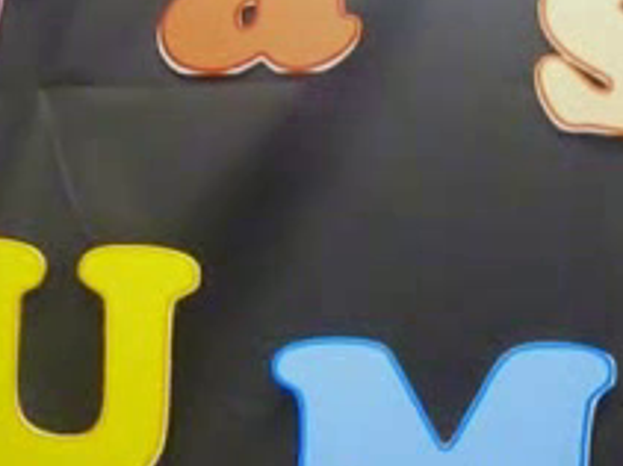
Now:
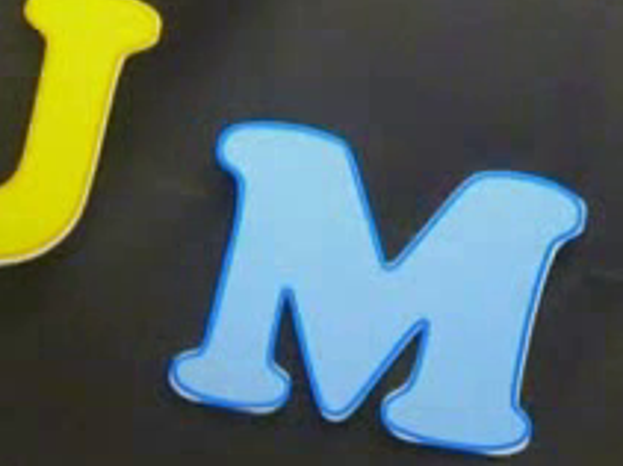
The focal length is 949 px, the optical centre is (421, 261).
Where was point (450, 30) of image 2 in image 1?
[456, 222]
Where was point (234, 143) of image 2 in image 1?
[286, 362]
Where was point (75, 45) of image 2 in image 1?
[129, 299]
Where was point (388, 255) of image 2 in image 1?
[443, 436]
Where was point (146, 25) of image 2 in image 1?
[187, 272]
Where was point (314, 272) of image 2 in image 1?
[380, 463]
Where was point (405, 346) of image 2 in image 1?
out of view
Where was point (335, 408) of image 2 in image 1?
out of view
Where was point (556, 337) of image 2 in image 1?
out of view
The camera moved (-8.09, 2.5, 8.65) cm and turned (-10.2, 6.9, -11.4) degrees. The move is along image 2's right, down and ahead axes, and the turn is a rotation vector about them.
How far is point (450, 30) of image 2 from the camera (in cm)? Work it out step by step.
In image 1: (456, 222)
Lens distortion: too large to triangulate
Estimated depth ≈ 85.8 cm
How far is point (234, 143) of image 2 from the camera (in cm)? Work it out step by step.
In image 1: (286, 362)
Lens distortion: too large to triangulate
Estimated depth ≈ 83.0 cm
